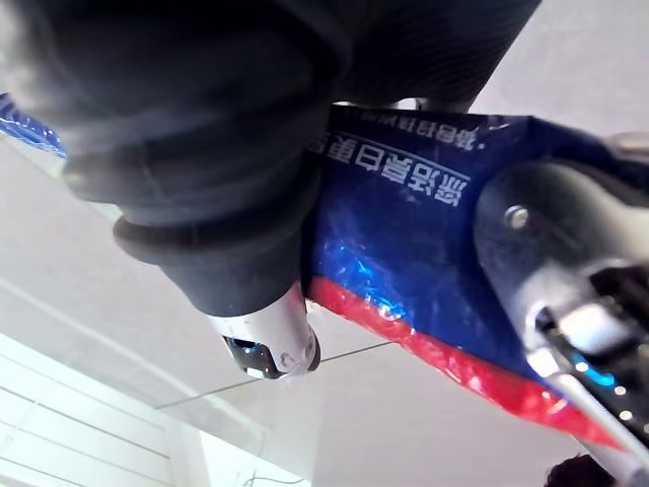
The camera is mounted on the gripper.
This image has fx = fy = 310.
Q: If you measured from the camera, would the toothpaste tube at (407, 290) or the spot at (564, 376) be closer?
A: The spot at (564, 376).
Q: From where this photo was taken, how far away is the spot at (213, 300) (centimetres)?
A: 7.5 centimetres.
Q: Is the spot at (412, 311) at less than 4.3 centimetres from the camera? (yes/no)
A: No.
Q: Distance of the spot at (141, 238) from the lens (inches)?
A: 2.5 inches.
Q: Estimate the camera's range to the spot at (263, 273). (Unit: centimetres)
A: 7.2 centimetres.
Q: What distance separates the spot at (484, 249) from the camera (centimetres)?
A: 6.3 centimetres.
